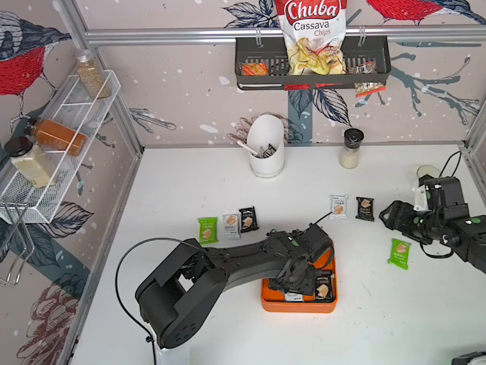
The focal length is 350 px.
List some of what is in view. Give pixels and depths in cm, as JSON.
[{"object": "white drycake cookie packet", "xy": [339, 202], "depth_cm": 106.1}, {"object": "red Chuba chips bag", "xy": [312, 10], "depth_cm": 82.0}, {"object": "pale yellow block jar", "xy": [28, 157], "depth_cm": 65.6}, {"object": "glass spice jar black lid", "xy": [350, 156], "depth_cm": 113.5}, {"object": "orange sauce bottle", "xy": [51, 133], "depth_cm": 73.1}, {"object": "black hanging wire basket", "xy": [260, 62], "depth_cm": 94.1}]
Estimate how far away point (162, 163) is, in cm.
121.5
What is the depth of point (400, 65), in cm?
107.4
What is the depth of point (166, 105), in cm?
114.3
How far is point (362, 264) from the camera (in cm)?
94.5
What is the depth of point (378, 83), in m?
0.908
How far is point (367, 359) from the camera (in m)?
0.819
